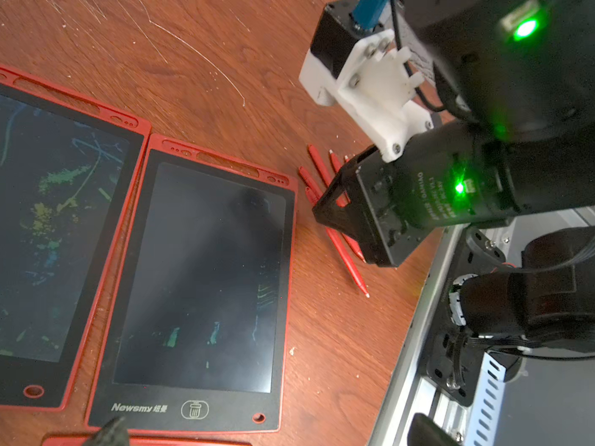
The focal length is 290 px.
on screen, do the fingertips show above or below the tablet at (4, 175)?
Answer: below
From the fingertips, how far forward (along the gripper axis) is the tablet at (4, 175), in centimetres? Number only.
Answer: 14.8
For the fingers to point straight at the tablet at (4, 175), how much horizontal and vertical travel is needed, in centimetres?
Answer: 19.3 left; 4.7 up
